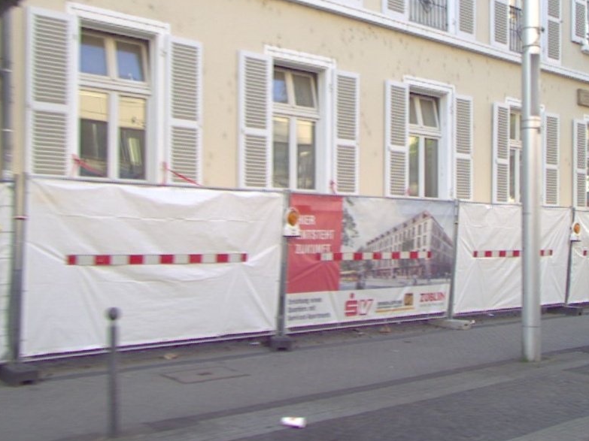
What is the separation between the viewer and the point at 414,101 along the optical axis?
518 inches

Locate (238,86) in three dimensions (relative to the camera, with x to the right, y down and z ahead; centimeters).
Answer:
(-78, -178, 1039)

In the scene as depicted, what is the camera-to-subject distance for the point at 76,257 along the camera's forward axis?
7.89 m

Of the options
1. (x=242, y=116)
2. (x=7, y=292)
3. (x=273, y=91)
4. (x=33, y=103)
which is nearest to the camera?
(x=7, y=292)

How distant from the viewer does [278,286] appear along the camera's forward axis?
10673 millimetres

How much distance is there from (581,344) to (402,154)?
4.10 m

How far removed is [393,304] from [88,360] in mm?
4695

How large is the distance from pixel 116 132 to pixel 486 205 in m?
6.25

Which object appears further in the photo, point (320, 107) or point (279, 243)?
point (320, 107)

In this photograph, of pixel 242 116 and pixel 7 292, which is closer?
pixel 7 292

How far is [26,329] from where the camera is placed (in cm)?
761

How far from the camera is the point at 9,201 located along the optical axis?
8.23 metres

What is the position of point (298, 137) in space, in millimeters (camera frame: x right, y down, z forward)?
(62, -1208, 11356)

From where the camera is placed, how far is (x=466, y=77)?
13629mm

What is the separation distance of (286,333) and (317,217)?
66.8 inches

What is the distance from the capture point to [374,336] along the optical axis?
10.6 meters

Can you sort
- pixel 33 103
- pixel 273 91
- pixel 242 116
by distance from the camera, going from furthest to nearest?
pixel 273 91
pixel 242 116
pixel 33 103

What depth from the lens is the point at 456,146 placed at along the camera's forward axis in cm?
1333

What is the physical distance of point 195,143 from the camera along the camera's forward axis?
9924mm

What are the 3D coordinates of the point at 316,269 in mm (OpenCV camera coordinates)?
(301, 643, 10192)

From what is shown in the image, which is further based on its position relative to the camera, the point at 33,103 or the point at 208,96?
the point at 208,96

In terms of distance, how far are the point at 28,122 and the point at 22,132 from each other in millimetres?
124

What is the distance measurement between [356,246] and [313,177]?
1.58 meters
